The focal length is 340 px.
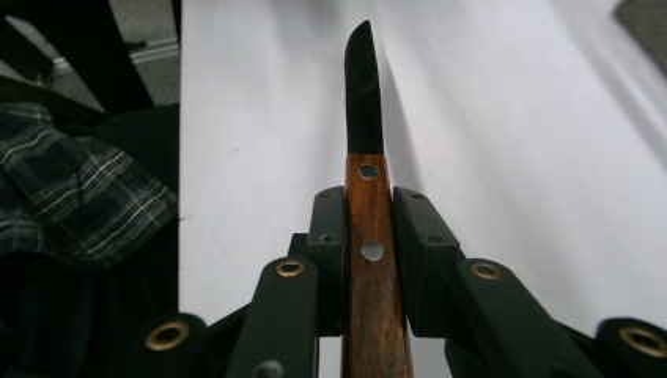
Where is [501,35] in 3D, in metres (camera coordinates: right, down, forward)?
(0.105, -0.096, 0.214)

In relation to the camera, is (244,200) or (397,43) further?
(397,43)

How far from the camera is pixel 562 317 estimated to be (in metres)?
0.14

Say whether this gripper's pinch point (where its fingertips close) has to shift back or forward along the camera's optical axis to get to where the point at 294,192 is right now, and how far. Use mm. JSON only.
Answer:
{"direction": "forward", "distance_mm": 66}

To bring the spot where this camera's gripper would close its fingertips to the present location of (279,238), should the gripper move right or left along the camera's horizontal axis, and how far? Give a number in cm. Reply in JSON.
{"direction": "left", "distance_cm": 3.5}

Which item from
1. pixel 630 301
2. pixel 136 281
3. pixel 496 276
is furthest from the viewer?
pixel 136 281

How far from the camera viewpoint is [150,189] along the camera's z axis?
25.7cm

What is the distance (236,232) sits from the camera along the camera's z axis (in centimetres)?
17.1

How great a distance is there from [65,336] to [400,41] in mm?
285

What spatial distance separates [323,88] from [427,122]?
0.213 ft

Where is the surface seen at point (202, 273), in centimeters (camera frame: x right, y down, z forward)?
(-6.3, 4.0, 16.4)

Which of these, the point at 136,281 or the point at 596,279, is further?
the point at 136,281

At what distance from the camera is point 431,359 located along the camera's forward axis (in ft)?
0.44

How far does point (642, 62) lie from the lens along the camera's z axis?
0.19m

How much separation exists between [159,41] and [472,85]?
1.07 m

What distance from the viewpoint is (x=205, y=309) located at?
15.6 centimetres

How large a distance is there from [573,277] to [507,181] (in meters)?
0.05

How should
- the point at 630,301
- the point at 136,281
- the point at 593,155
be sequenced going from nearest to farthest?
the point at 630,301 < the point at 593,155 < the point at 136,281

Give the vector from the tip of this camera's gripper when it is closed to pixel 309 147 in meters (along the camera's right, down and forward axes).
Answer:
(-0.022, -0.030, 0.077)

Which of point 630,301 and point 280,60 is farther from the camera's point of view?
point 280,60

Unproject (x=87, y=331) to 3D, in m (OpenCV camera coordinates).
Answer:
(-0.160, 0.093, 0.221)

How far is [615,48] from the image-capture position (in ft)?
0.66

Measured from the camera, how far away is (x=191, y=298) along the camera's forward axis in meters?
0.16

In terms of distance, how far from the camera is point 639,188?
16.2 cm

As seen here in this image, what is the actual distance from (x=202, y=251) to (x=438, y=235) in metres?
0.13

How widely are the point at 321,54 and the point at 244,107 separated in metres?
0.06

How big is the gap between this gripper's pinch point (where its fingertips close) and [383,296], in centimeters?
4.4
